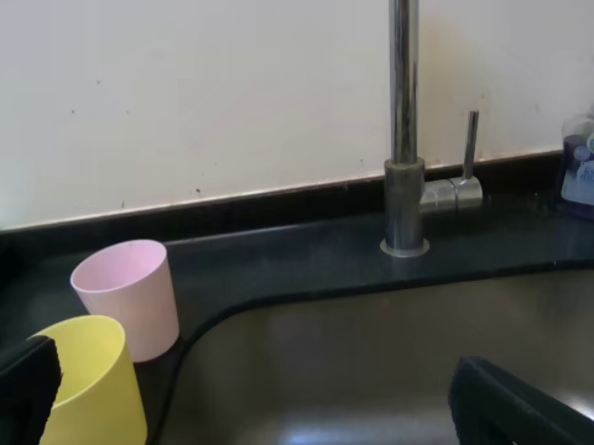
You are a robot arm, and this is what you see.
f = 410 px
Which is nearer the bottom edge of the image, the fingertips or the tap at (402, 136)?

The fingertips.

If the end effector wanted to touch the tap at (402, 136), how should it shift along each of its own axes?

Right by 12.9 centimeters, then down by 2.6 centimeters, then forward by 29.7 centimeters.

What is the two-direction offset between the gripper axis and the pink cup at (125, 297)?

Left by 9.9 centimeters, then down by 11.2 centimeters.

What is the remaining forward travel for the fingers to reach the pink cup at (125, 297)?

Approx. 16.8 centimeters.

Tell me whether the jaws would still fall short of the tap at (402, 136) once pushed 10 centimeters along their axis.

Yes.

